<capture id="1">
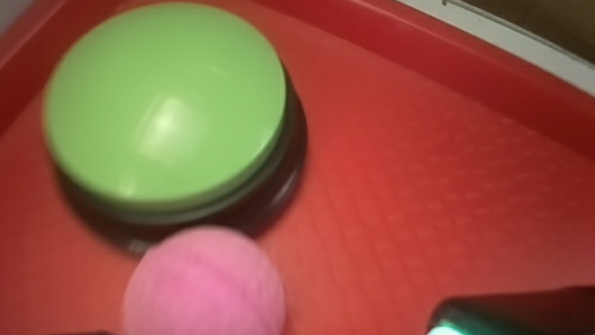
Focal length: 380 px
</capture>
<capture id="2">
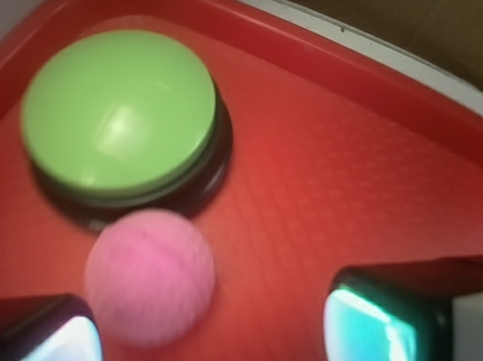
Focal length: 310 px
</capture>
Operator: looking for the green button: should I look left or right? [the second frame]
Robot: Left
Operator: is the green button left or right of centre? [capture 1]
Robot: Left
